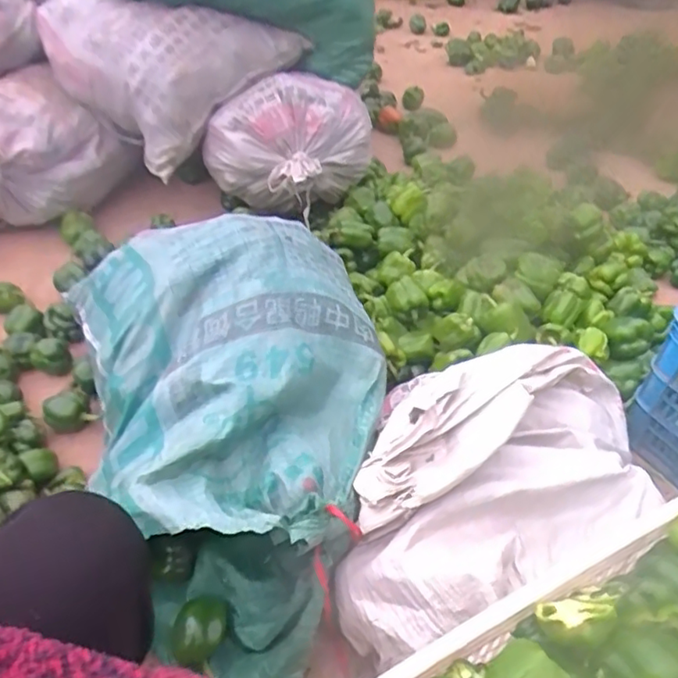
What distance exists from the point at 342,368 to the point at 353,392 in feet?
0.127

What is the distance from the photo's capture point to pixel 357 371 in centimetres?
90.0

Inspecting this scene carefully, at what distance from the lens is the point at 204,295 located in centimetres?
92.9

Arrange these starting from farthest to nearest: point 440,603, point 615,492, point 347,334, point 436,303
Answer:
point 436,303 > point 347,334 > point 615,492 > point 440,603

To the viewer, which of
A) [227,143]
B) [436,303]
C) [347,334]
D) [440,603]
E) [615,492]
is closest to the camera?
[440,603]

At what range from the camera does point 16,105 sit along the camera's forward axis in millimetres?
1410

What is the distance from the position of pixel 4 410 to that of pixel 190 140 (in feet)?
2.267

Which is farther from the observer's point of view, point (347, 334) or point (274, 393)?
point (347, 334)

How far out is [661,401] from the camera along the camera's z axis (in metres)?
1.034

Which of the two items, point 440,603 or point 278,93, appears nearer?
point 440,603

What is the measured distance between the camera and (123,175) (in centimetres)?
154.1

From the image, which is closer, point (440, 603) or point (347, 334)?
point (440, 603)

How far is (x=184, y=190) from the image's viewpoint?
5.439 ft

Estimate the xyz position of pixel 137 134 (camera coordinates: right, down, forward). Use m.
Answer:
(-0.478, -0.486, 1.466)

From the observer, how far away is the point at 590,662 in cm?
56.3

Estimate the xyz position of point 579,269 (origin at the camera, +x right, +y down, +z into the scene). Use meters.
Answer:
(0.527, -0.153, 1.348)

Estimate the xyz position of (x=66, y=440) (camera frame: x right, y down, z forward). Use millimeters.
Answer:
(-475, 178, 1076)

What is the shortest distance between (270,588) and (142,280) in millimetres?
507

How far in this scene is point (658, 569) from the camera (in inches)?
24.97

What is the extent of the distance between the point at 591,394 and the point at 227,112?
1.001 meters

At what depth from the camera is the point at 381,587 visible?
740 mm

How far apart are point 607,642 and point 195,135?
1.238 meters

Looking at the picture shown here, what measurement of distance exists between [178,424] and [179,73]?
35.99 inches
